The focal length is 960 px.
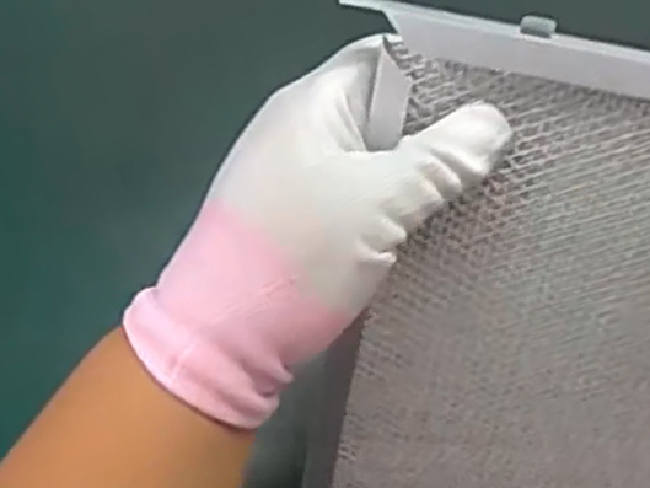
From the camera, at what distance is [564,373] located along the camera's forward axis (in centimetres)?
36.8

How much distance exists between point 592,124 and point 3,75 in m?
0.425

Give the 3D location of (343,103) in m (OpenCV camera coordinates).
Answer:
(0.006, -0.043, 0.306)

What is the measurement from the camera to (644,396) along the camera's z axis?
0.373 metres

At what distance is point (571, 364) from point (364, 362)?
80 mm

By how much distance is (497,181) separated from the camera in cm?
32.5

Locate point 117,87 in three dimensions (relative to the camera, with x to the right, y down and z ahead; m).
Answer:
(-0.136, -0.101, 0.646)

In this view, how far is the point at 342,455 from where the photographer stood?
1.295ft

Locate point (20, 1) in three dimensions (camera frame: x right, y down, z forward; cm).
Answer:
(-19.2, -15.1, 62.9)

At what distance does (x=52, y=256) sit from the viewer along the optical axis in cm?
63.1

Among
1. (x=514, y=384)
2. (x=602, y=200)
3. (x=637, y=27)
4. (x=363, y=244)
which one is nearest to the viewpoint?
(x=363, y=244)

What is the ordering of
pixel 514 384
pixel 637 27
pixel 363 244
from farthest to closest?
pixel 637 27, pixel 514 384, pixel 363 244

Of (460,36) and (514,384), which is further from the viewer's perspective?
(514,384)

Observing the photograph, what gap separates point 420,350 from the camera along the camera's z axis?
14.34 inches

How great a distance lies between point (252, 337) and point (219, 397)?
0.023m

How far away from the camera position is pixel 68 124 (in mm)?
635

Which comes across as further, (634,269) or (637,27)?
(637,27)

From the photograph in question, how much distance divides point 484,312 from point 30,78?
0.389m

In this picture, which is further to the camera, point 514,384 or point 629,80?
point 514,384

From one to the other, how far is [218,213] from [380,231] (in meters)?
0.053

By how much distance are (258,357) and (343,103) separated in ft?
0.274

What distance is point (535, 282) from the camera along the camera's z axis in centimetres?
34.5

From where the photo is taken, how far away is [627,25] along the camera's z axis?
608mm
